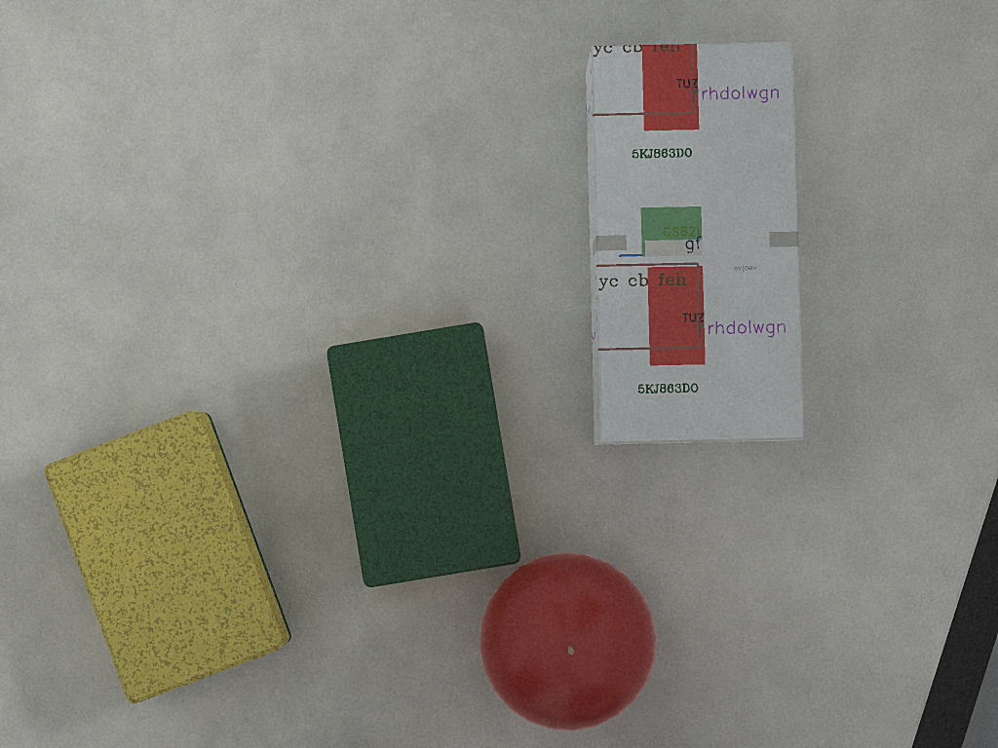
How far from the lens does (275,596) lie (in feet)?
2.789

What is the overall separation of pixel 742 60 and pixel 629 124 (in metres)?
0.055

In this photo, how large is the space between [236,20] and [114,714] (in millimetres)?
320

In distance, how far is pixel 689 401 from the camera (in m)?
0.800

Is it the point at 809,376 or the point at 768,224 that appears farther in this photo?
the point at 809,376

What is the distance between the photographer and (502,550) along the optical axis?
822mm

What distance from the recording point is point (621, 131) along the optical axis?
80.5 cm

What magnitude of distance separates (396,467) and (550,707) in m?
0.123

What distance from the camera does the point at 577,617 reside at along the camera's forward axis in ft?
2.580

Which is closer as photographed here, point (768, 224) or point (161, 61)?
point (768, 224)

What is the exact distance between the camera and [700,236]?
2.635ft

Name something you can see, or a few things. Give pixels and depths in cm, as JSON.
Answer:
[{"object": "box", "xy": [694, 243], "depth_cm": 80.3}]

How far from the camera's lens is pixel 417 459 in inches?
32.45

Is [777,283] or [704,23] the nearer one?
[777,283]

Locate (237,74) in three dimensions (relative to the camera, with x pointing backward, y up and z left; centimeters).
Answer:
(-86.7, 13.7, 12.0)

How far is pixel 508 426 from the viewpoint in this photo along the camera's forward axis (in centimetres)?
85.9

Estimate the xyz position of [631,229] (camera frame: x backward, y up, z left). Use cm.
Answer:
(-80.3, 6.1, -5.6)

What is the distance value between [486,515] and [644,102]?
0.190 metres
